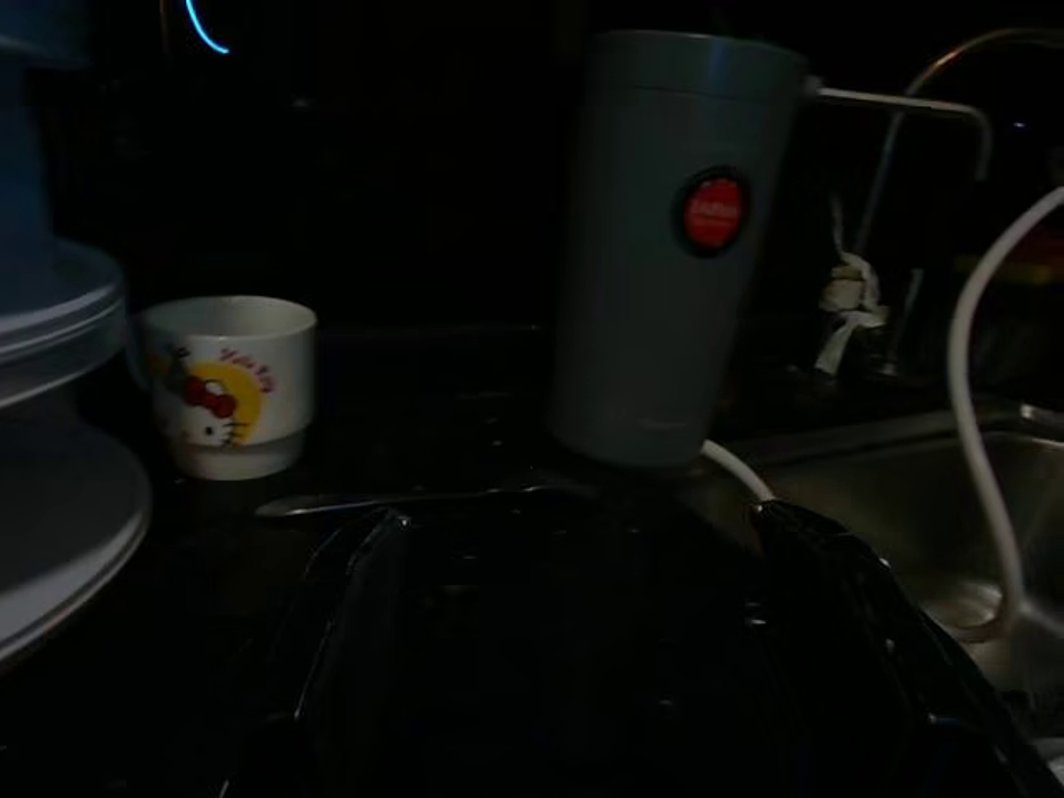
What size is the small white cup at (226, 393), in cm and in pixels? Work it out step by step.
Real size ≈ 10.2 cm
Edges: (226, 296), (226, 479)
Apparent size = 479 - 296 = 183 px
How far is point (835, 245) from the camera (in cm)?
59.7
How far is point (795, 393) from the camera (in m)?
0.609
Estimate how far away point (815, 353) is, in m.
0.603
